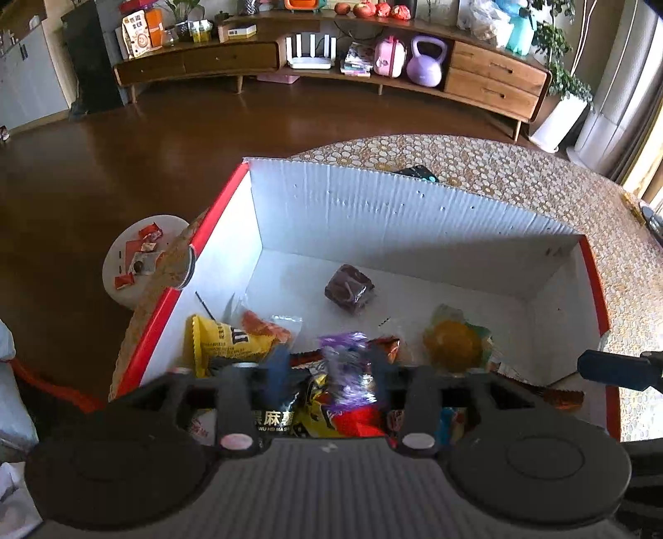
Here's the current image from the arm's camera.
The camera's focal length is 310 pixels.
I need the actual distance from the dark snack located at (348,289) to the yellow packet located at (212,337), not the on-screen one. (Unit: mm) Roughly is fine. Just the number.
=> 114
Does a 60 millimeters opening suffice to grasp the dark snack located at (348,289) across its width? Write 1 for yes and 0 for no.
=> 1
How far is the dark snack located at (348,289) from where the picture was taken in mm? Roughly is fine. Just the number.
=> 247
